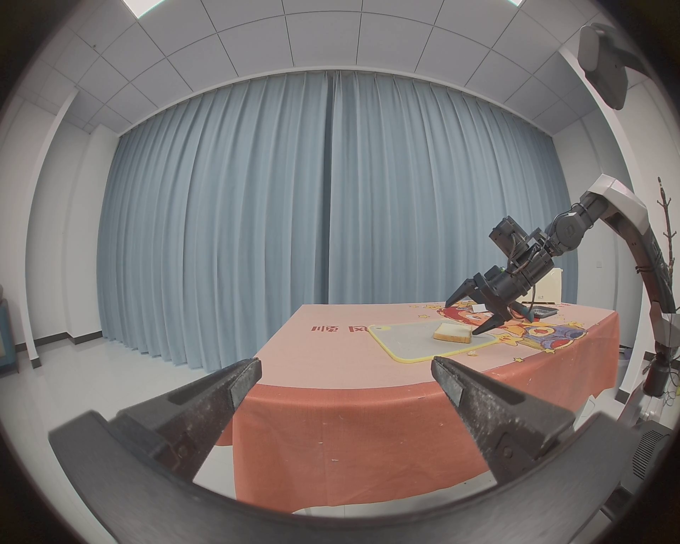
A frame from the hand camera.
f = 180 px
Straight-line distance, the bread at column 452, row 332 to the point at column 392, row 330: 14 centimeters.
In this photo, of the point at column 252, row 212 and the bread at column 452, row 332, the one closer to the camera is the bread at column 452, row 332.
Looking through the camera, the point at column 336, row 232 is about 123 centimeters away.
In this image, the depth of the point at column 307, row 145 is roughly 125 centimeters.
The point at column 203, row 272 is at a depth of 125 centimeters.
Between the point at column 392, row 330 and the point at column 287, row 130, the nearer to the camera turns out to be the point at column 392, row 330.
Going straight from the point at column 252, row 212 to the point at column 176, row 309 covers 110 centimeters.
